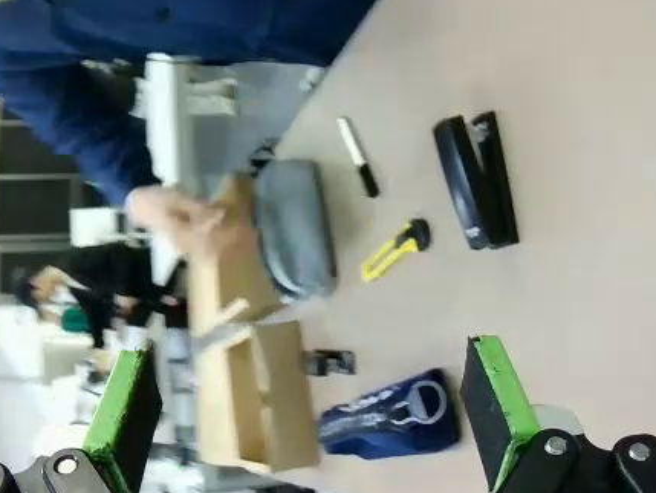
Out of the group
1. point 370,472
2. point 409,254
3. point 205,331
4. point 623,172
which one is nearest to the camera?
point 623,172

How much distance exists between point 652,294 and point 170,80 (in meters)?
2.357

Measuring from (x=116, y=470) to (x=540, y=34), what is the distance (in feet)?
1.441

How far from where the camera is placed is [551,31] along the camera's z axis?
40.4 centimetres

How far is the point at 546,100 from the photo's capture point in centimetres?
41.9

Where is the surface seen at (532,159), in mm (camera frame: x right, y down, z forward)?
(171, -70, 440)

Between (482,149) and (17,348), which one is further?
(17,348)

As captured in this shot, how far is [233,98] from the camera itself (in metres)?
4.486

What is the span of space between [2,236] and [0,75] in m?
5.742

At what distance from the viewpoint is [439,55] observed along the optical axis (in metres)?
0.544

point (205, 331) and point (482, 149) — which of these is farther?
point (205, 331)

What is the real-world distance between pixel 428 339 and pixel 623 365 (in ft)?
0.823

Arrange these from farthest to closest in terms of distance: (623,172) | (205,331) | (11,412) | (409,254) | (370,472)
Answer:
(11,412) → (205,331) → (370,472) → (409,254) → (623,172)

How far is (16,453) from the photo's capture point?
4917 millimetres

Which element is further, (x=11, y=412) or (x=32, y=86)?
(x=11, y=412)

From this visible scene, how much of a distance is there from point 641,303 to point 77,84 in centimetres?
84.9

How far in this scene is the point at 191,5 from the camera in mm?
678

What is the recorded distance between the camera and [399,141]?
0.625 meters

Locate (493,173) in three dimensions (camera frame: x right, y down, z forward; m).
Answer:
(0.144, -0.061, 0.468)

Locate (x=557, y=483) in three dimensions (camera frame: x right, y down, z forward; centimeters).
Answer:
(4.2, 4.3, 8.9)

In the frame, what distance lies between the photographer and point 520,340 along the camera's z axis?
461 mm

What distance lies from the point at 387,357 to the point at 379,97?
31.4cm

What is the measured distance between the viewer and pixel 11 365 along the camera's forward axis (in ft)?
16.999
